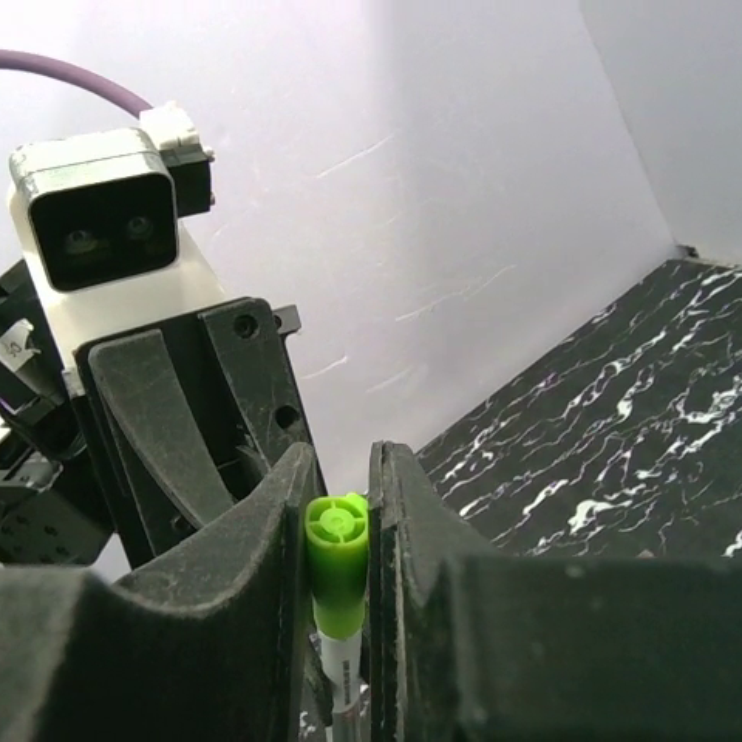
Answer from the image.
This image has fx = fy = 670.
the bright green cap distance from lens (cm)	11.8
